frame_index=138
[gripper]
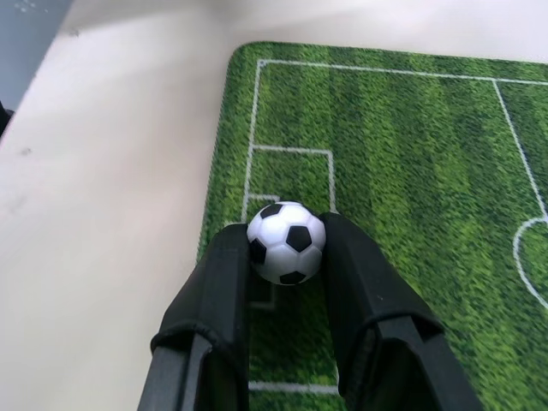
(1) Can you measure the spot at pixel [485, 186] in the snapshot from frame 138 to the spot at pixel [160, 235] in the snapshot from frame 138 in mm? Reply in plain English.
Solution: Best guess: 122 millimeters.
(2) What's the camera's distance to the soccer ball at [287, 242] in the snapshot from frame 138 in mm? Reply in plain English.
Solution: It's about 85 millimeters away.
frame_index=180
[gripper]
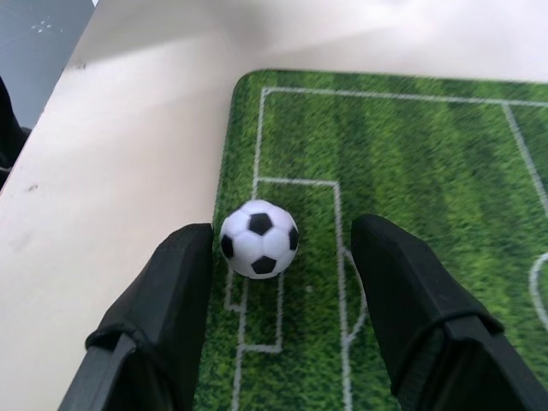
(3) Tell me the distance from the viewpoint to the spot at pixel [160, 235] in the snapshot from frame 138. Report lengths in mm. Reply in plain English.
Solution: 118 millimeters or so.
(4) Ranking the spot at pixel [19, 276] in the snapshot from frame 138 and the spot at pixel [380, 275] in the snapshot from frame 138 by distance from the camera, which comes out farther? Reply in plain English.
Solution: It would be the spot at pixel [19, 276] in the snapshot from frame 138.
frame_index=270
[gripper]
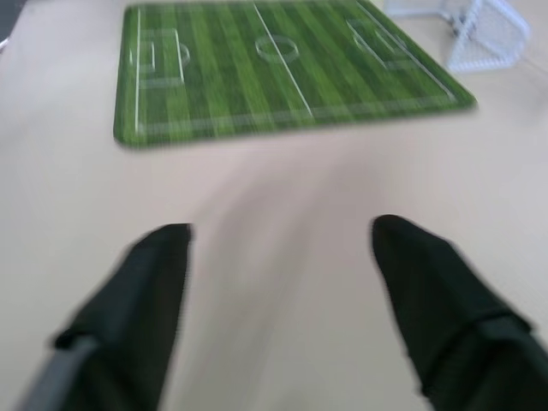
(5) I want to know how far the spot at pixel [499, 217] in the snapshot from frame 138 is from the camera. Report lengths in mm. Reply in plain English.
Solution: Around 122 millimeters.
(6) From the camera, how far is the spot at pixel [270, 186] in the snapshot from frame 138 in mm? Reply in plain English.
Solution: About 125 millimeters from the camera.
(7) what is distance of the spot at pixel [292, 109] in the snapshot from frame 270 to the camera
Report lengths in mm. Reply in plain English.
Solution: 225 millimeters.
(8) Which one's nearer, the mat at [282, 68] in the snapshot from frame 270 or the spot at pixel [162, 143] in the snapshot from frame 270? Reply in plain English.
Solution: The closer one is the spot at pixel [162, 143] in the snapshot from frame 270.
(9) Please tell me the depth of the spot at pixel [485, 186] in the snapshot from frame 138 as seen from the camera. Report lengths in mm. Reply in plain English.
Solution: It's about 128 millimeters away.
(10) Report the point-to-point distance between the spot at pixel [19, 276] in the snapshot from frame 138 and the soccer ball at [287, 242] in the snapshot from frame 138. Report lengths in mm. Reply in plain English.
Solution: The distance is about 92 millimeters.
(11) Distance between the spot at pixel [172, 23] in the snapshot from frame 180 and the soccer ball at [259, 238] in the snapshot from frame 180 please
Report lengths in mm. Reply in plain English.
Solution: About 153 millimeters.
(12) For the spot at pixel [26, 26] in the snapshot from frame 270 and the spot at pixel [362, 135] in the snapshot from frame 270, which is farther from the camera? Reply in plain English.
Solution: Farther: the spot at pixel [26, 26] in the snapshot from frame 270
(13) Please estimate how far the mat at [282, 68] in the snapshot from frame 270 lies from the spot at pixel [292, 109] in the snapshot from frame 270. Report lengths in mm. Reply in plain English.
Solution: 52 millimeters
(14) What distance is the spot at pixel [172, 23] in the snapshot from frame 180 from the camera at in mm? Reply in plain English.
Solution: Maybe 187 millimeters.
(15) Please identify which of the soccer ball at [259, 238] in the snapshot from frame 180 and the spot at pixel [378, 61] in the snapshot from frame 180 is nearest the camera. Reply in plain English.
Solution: Should be the soccer ball at [259, 238] in the snapshot from frame 180.
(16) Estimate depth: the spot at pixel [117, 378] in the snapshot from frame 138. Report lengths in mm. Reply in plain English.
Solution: It's 98 millimeters away.
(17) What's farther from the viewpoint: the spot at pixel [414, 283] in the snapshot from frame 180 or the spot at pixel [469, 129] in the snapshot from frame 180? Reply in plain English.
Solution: The farther one is the spot at pixel [469, 129] in the snapshot from frame 180.
